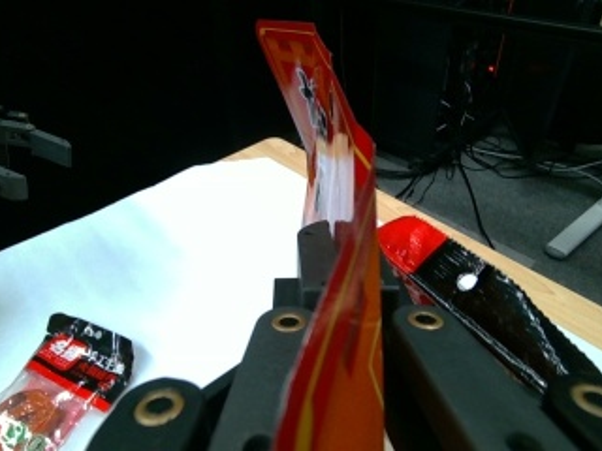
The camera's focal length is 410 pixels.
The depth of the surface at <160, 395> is 6 cm.
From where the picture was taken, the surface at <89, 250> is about 54 cm away.
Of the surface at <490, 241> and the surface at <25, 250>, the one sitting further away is the surface at <490, 241>.
